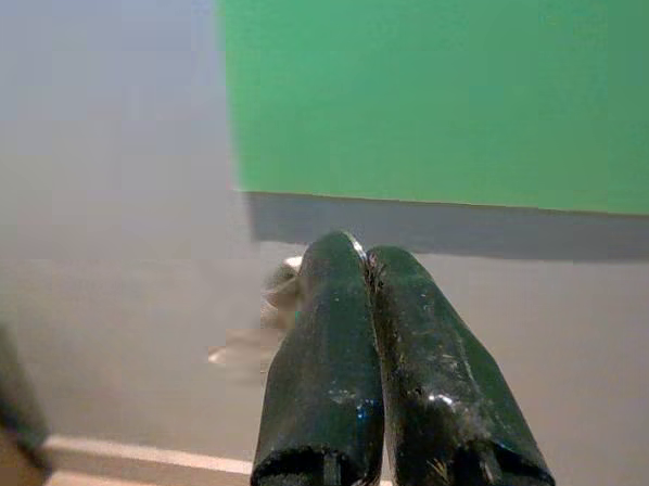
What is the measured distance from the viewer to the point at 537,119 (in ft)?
1.025

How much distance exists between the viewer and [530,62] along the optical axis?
0.291m

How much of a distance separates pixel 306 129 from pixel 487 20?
0.483 feet

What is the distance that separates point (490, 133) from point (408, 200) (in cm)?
8.2

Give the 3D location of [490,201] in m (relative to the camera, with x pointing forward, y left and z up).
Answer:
(0.356, -0.135, 0.034)

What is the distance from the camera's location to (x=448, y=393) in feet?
0.186

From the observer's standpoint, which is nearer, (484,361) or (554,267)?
(484,361)

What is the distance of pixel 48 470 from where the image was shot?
85.8 cm

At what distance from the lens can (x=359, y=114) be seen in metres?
0.331

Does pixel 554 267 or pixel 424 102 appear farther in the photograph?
pixel 554 267

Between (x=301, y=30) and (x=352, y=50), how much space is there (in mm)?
38

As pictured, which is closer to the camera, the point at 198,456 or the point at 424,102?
the point at 424,102

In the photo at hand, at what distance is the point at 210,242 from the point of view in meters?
0.454

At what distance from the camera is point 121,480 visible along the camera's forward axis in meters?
0.836

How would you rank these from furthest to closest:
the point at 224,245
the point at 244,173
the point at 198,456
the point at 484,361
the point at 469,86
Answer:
the point at 198,456
the point at 224,245
the point at 244,173
the point at 469,86
the point at 484,361

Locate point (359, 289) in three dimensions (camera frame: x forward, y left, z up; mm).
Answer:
(73, -6, -8)

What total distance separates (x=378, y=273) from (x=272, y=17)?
278 mm

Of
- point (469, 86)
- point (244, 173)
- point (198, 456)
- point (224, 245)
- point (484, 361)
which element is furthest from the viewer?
point (198, 456)

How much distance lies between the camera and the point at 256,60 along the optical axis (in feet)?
1.053

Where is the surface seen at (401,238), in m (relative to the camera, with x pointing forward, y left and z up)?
(0.409, -0.071, 0.005)

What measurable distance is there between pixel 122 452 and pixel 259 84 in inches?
30.08

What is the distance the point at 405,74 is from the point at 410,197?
0.101 metres

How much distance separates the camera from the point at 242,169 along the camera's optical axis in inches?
14.93
